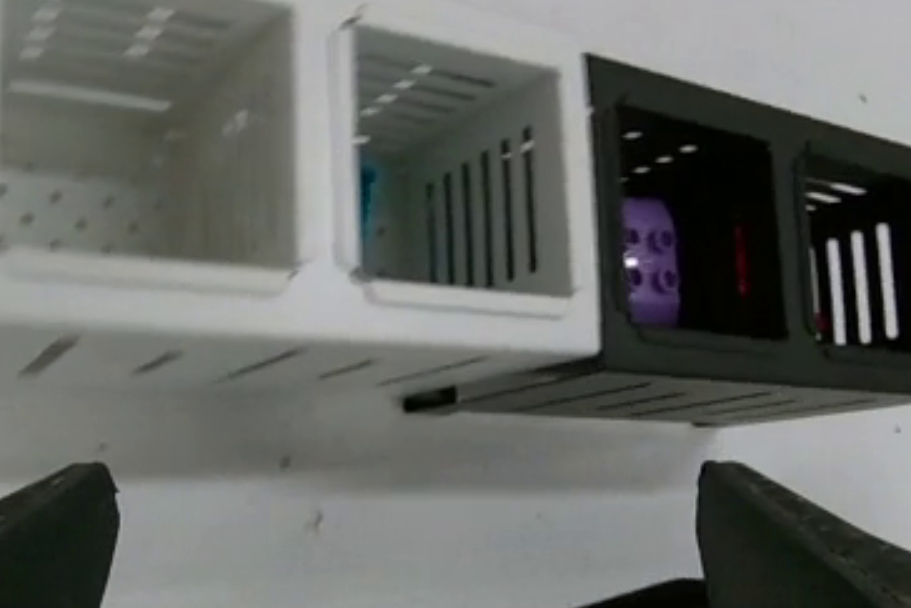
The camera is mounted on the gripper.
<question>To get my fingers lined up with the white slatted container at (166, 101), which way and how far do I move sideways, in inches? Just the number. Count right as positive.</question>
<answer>-3.3</answer>
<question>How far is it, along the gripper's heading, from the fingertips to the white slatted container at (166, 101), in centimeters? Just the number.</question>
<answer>19.3</answer>
